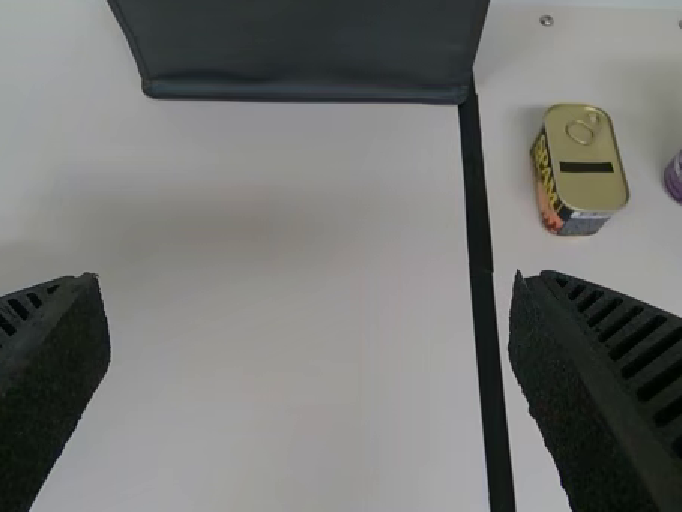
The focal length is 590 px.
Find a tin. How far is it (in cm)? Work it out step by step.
Position in the image: (582, 183)
Opposite edges: (571, 104), (588, 234)
Apparent span = √((588 - 571)² + (234 - 104)²) = 131 px
True span ≈ 11.0 cm
Distance = focal length × true span / apparent span = 590 × 11.0 / 131 = 49.5 cm
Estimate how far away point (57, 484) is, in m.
0.404
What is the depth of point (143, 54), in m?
0.507
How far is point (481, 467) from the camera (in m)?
0.412
